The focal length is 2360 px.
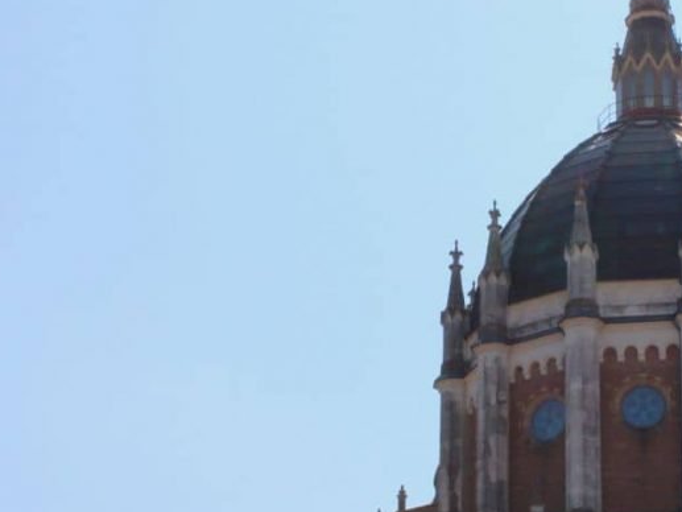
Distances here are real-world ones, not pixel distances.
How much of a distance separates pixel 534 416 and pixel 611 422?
3182 millimetres

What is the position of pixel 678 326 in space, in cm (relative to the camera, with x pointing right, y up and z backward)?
(1120, -234, -7774)

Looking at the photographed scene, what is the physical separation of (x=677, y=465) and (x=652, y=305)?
5775 millimetres

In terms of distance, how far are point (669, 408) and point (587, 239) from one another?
6.43 m

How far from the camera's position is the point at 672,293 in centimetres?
7877

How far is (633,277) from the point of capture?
79.3 metres

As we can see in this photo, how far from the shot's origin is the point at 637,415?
77379mm

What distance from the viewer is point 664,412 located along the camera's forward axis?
253 feet

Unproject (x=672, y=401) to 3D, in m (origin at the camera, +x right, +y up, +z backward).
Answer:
(10.91, -4.81, -77.20)

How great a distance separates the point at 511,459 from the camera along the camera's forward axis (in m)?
79.4

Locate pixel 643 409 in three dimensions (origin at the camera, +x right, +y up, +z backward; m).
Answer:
(9.98, -5.08, -77.44)

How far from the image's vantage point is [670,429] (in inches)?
3024

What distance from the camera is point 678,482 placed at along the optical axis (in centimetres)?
7590

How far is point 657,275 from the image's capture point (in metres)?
79.2

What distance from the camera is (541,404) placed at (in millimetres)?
79545

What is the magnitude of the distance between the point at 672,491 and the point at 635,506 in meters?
1.29
